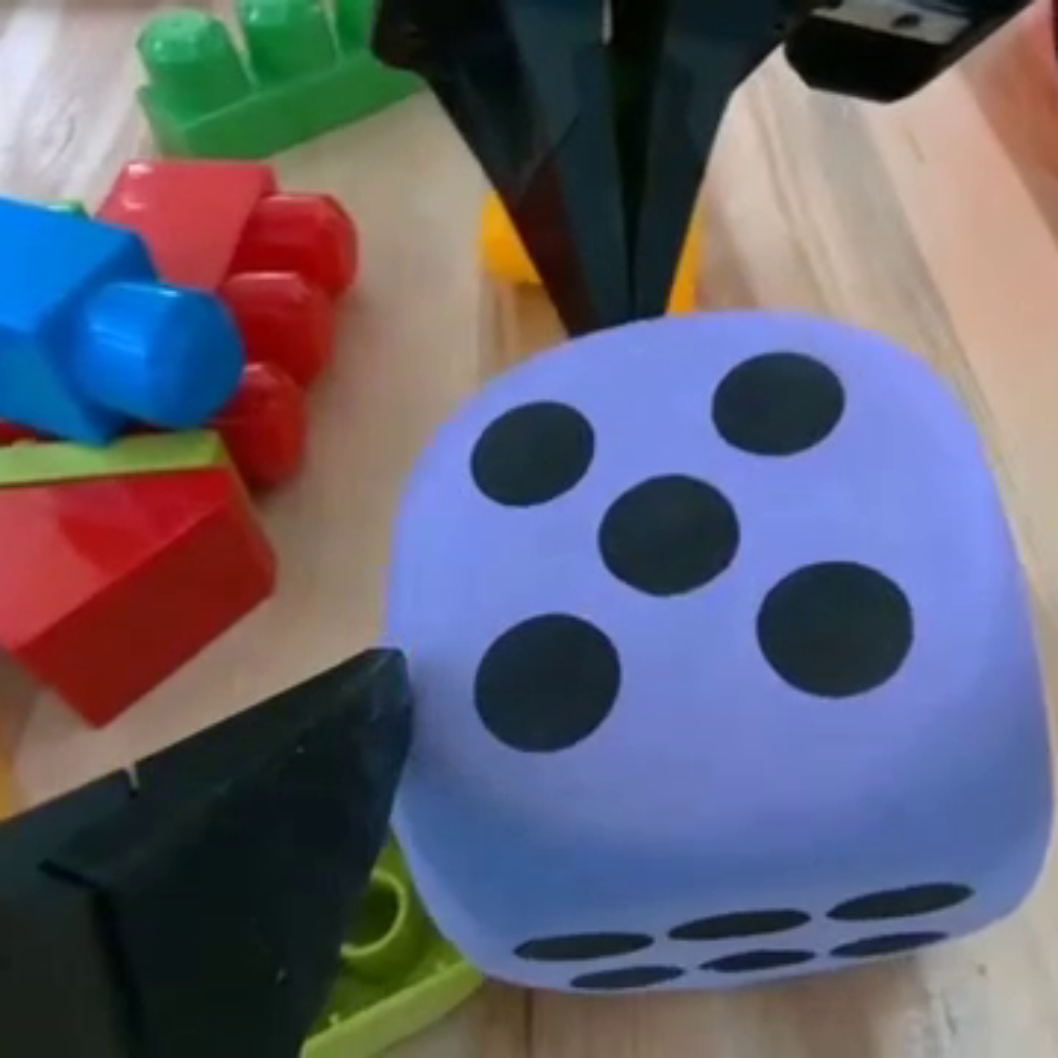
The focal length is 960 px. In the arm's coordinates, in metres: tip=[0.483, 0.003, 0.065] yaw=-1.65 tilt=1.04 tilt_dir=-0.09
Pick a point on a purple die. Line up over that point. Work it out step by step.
Purple die: pixel (700, 636)
Where the gripper would land: (764, 694)
Error right in the image ≈ -0.007 m
Error up in the image ≈ 0.003 m
Image right, in the arm's axes = (cos(yaw), sin(yaw)) = (cos(-1.65), sin(-1.65)) = (-0.079, -0.997)
Image up, in the arm's axes = (-sin(yaw), cos(yaw)) = (0.997, -0.079)
Move = error right × image right + error up × image up = -0.007 × (-0.079, -0.997) + 0.003 × (0.997, -0.079) = (0.004, 0.007) m
Target = tip + move = (0.483, 0.003) + (0.004, 0.007) = (0.487, 0.010) m
Length of the move = √(0.004² + 0.007²) = 0.008 m
Already lined up (within 0.02 m)? 0.008 < 0.02, so yes
